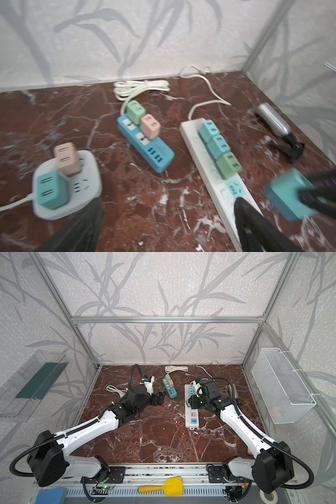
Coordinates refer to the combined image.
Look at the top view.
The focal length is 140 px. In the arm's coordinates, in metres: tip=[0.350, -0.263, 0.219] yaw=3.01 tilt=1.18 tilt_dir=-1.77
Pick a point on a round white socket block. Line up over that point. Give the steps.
Round white socket block: pixel (78, 197)
Where the gripper would land: (147, 237)
Offset right in the image ≈ -0.123 m
Offset up in the image ≈ 0.047 m
Image right, in the arm's axes = (cos(yaw), sin(yaw)) = (cos(3.01), sin(3.01)) = (-0.991, 0.131)
Image up, in the arm's axes = (-sin(yaw), cos(yaw)) = (-0.131, -0.991)
Move = offset right × image right + offset up × image up = -0.123 × (-0.991, 0.131) + 0.047 × (-0.131, -0.991) = (0.116, -0.063) m
Goal = tip + move = (0.350, -0.263) + (0.116, -0.063) = (0.466, -0.326) m
Length of the move = √(0.116² + (-0.063)²) = 0.132 m
Lined up already (within 0.02 m)? 0.132 ≥ 0.02, so no
